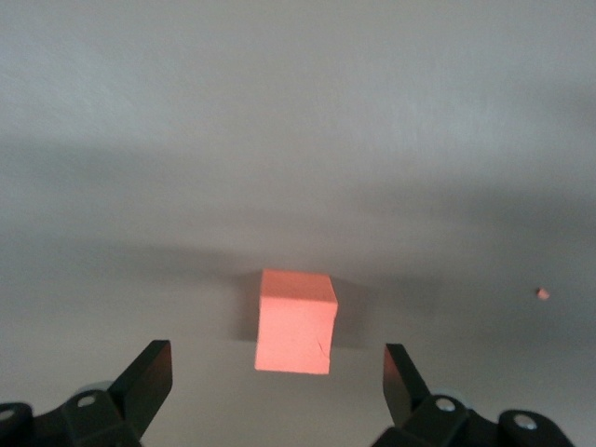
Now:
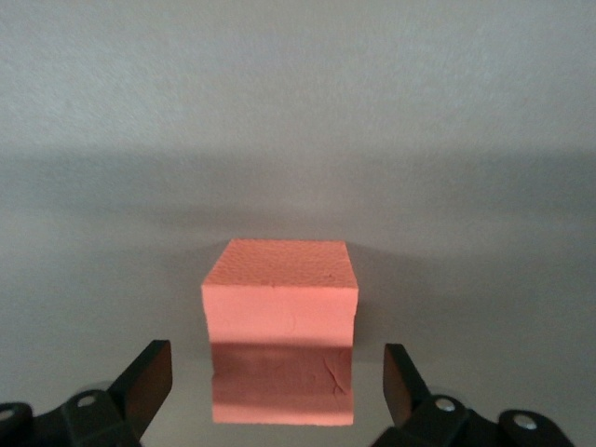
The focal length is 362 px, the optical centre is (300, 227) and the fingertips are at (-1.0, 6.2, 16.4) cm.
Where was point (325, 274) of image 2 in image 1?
[320, 294]
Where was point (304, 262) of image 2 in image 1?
[309, 287]
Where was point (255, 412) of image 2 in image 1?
[276, 364]
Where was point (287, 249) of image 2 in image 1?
[298, 279]
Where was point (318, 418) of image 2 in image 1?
[310, 369]
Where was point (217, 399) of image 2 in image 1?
[257, 357]
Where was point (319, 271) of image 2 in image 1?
[317, 292]
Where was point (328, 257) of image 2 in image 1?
[320, 285]
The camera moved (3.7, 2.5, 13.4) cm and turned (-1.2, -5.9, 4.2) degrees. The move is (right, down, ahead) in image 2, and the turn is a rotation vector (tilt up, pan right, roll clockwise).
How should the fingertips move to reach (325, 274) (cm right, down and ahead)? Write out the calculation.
Same point in image 1: (320, 294)
Lens distortion: small
Corrected for the turn = (320, 294) rotated by (1.2, 5.9, -4.2) degrees = (362, 284)
Parallax in x = 362 - 325 = 37 px
Pixels from centre = 362 - 300 = 62 px
Depth = (focal length * move right - pixels from centre * move ahead) / parallax = (362 * 3.7 - 62 * 13.4) / 37 = (1339.4 - 830.8) / 37 = 508.6 / 37 = 13.7 cm
Right of the camera = (x - centre x) * depth / focal length = (325 - 300) * 13.7 / 362 = 0.9 cm
Down from the camera = (y - centre y) * depth / focal length = (274 - 227) * 13.7 / 362 = 1.8 cm
From the fingertips = (right, down, depth) - fingertips = (0.9, 1.8, 13.7) - (-1.0, 6.2, 16.4) = (1.9, -4.4, -2.7) cm
Would the fingertips close on that exact spot? no
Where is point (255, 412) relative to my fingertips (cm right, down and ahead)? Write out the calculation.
Same point in image 1: (276, 364)
Lens distortion: small
Corrected for the turn = (276, 364) rotated by (1.2, 5.9, -4.2) degrees = (323, 355)
Parallax in x = 323 - 255 = 68 px
Pixels from centre = 323 - 300 = 23 px
Depth = (focal length * move right - pixels from centre * move ahead) / parallax = (362 * 3.7 - 23 * 13.4) / 68 = (1339.4 - 308.2) / 68 = 1031.2 / 68 = 15.2 cm
Right of the camera = (x - centre x) * depth / focal length = (255 - 300) * 15.2 / 362 = -1.9 cm
Down from the camera = (y - centre y) * depth / focal length = (412 - 227) * 15.2 / 362 = 7.8 cm
From the fingertips = (right, down, depth) - fingertips = (-1.9, 7.8, 15.2) - (-1.0, 6.2, 16.4) = (-0.9, 1.6, -1.2) cm
Would the fingertips close on that exact spot? maybe
